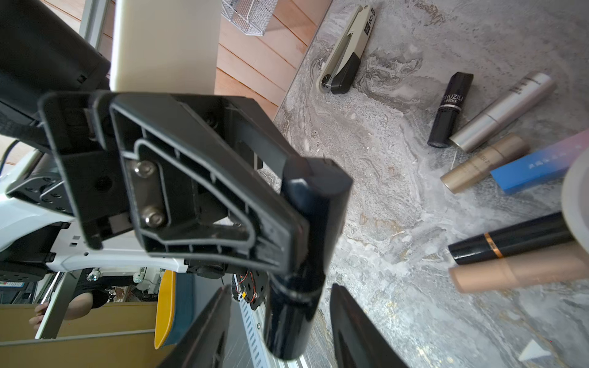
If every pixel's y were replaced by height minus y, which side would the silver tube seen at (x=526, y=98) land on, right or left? right
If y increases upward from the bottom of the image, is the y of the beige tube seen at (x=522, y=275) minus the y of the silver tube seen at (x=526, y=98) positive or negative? negative
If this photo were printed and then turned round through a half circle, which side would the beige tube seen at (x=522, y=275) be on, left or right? left
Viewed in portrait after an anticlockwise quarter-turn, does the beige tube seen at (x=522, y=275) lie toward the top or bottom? top
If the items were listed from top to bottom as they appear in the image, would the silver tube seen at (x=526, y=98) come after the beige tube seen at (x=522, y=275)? no
